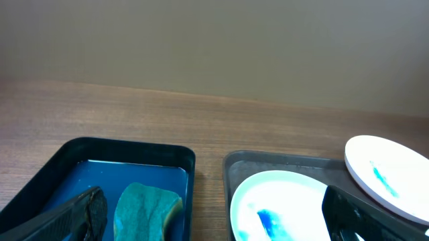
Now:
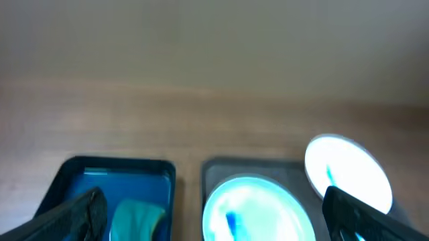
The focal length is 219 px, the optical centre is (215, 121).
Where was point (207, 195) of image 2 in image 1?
[233, 191]
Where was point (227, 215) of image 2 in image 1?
[259, 212]
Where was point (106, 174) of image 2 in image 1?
[113, 162]
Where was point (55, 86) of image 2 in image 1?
[71, 89]
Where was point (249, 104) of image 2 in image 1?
[271, 111]
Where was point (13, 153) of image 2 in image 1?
[15, 141]
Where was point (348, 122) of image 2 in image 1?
[384, 130]
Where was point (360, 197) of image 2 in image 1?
[427, 203]
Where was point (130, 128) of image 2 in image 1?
[144, 125]
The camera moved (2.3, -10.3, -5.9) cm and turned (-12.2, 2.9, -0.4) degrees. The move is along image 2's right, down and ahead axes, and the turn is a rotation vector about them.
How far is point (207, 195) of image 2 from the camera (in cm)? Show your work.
In image 1: (233, 191)
Lens distortion: small
Corrected for the turn = (233, 191) rotated by (12.2, -2.9, 0.4) degrees = (221, 142)
Disparity in y = 142 - 195 = -53 px
Pixels from centre = 142 - 121 = 21 px
Depth = (focal length * move down - pixels from centre * move ahead) / disparity = (219 * (-10.3) - 21 * (-5.9)) / (-53) = (-2255.7 - (-123.9)) / (-53) = -2131.8 / (-53) = 40.2 cm
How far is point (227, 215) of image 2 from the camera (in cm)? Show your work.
In image 1: (259, 212)
Lens distortion: small
Corrected for the turn = (259, 212) rotated by (12.2, -2.9, 0.4) degrees = (245, 161)
Disparity in y = 161 - 215 = -54 px
Pixels from centre = 161 - 121 = 40 px
Depth = (focal length * move down - pixels from centre * move ahead) / disparity = (219 * (-10.3) - 40 * (-5.9)) / (-54) = (-2255.7 - (-236)) / (-54) = -2019.7 / (-54) = 37.4 cm
